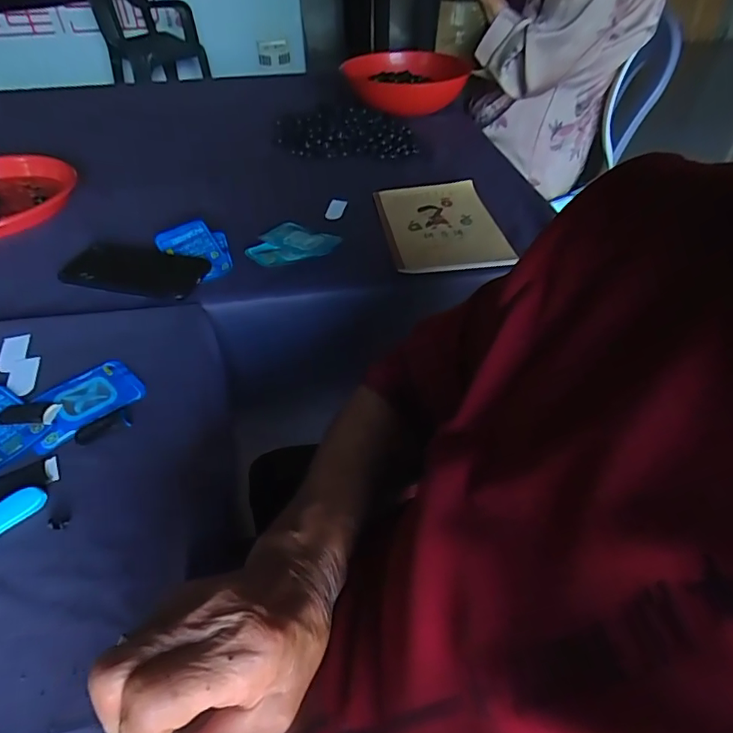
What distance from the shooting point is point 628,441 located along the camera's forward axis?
17.6 centimetres

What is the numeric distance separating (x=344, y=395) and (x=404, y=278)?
0.617ft

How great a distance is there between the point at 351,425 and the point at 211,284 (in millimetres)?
306

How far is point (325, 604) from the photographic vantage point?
0.25 meters

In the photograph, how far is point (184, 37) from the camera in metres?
2.39

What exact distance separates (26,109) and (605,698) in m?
1.47

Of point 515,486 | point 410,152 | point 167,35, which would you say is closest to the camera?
point 515,486

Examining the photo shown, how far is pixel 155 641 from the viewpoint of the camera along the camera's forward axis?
0.633 feet

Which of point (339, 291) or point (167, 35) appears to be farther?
point (167, 35)

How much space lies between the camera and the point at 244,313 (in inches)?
22.29

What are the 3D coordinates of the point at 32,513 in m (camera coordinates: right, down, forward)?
(-0.237, 0.105, 0.360)

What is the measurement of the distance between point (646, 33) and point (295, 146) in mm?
587

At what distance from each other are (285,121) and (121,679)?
3.172 feet

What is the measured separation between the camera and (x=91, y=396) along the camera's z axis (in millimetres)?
441

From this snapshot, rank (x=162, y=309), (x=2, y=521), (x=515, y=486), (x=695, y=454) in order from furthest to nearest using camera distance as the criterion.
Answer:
(x=162, y=309) > (x=2, y=521) > (x=515, y=486) > (x=695, y=454)

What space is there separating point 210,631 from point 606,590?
146 millimetres

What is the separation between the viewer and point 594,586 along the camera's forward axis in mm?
167

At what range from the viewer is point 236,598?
21.0 centimetres

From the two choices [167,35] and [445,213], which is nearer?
[445,213]

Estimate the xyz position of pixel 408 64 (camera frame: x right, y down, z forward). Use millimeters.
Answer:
(83, -600, 1007)

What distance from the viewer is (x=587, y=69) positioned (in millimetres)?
834

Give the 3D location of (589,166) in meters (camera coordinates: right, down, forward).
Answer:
(0.446, -0.400, 1.013)

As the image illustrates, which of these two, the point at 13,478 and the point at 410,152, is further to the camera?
the point at 410,152
